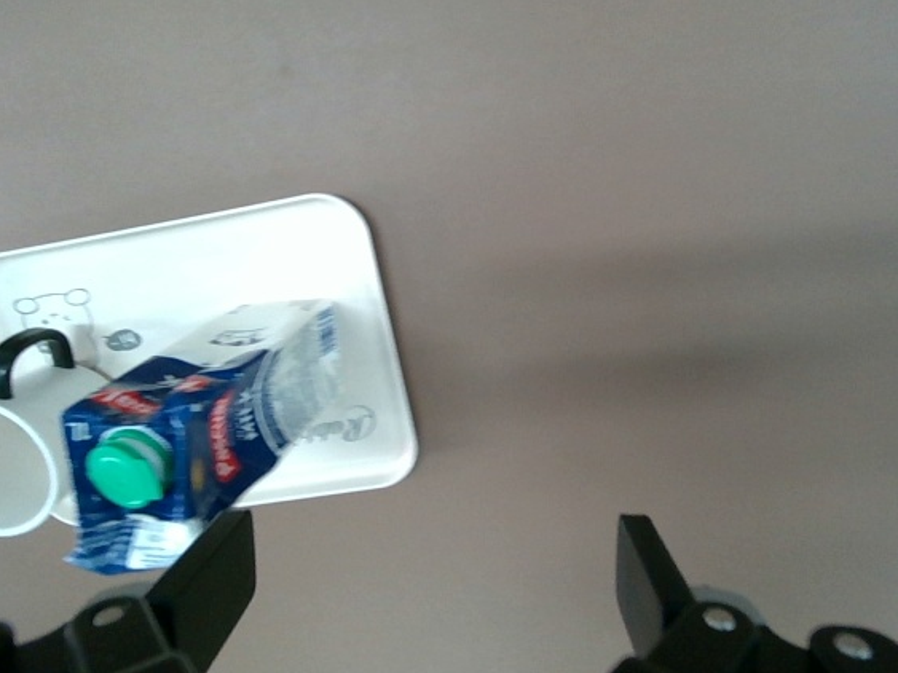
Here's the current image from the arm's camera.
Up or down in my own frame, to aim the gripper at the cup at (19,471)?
Down
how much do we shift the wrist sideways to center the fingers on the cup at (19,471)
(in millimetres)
Left: 326 mm
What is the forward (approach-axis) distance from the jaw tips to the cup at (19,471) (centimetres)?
27.9 cm
